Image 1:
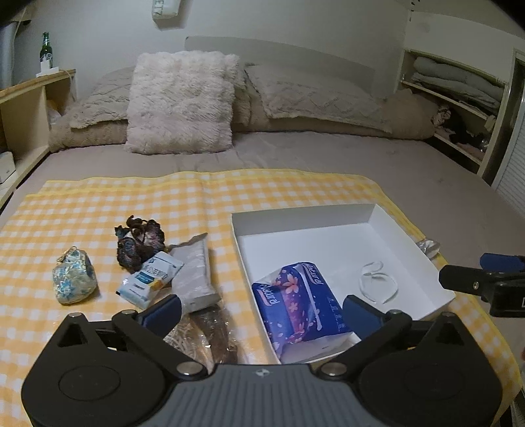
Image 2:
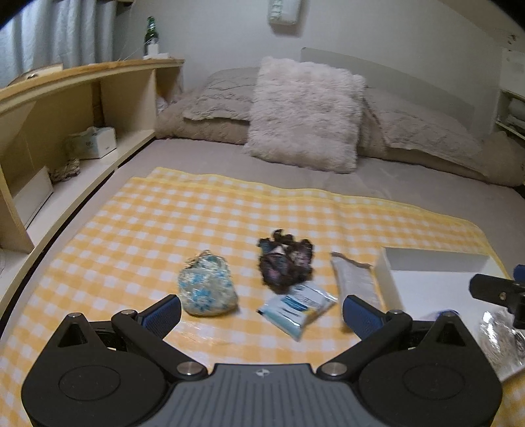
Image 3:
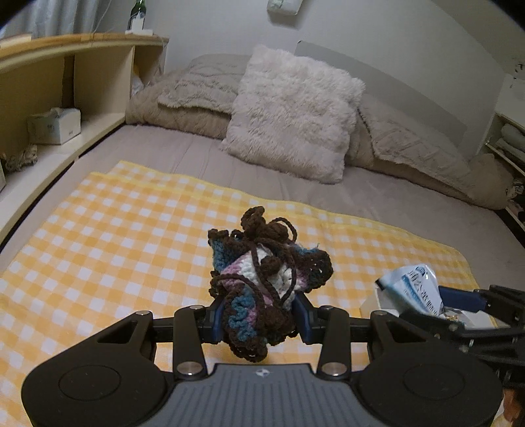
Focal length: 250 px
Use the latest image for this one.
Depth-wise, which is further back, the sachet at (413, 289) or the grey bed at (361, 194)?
grey bed
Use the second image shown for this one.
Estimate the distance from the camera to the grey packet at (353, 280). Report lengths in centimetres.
35.1
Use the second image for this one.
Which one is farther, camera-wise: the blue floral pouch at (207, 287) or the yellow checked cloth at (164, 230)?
yellow checked cloth
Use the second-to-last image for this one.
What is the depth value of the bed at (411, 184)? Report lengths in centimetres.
70.8
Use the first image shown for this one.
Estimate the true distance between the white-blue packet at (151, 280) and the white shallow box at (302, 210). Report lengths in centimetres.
28.6
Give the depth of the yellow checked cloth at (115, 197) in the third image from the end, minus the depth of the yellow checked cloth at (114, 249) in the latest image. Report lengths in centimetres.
17.0
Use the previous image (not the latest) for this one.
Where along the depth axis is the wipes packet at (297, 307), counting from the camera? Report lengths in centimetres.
32.3
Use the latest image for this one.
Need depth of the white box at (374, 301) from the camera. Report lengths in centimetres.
31.9
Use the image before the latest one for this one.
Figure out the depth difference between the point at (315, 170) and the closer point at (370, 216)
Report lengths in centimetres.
18.1
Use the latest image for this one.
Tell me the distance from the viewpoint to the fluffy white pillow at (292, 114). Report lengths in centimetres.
58.3
